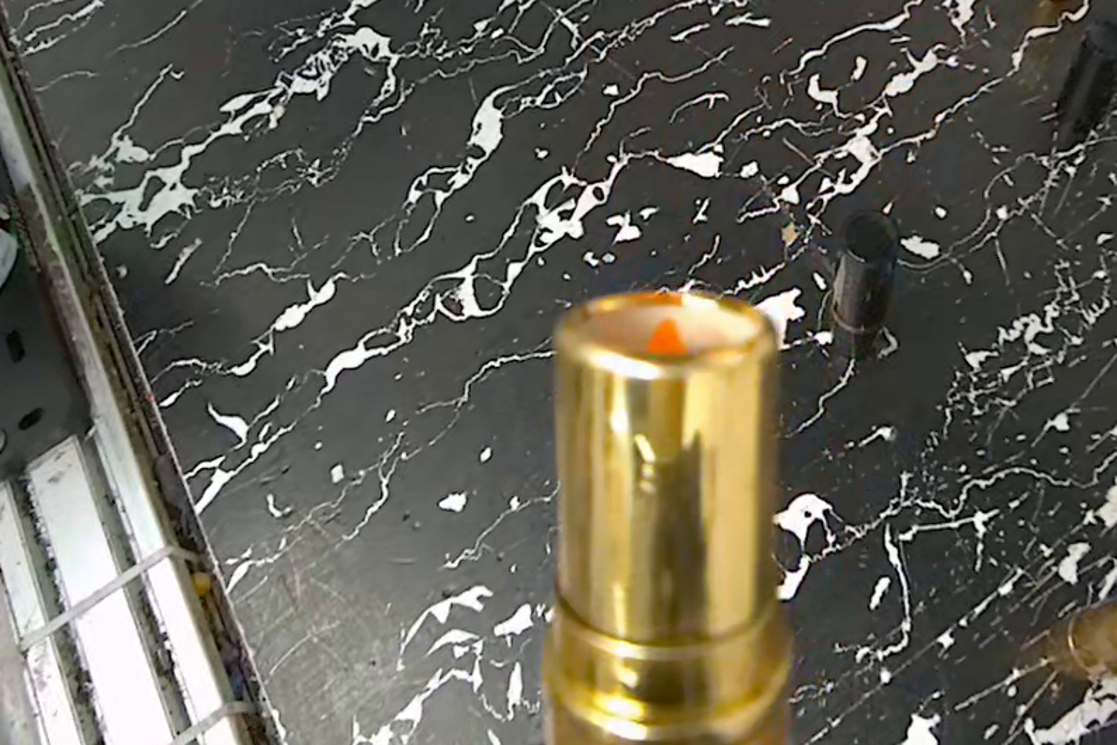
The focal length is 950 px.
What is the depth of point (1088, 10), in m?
0.423
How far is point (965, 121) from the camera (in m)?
0.406
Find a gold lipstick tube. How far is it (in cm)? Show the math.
Position in the image: (669, 650)
Edge pixels: (547, 689), (786, 689)
Apparent size = 786 - 547 = 239 px
True size: about 1.8 cm
Depth = focal length * true size / apparent size = 950 * 1.8 / 239 = 7.2 cm
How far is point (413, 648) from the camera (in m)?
0.337
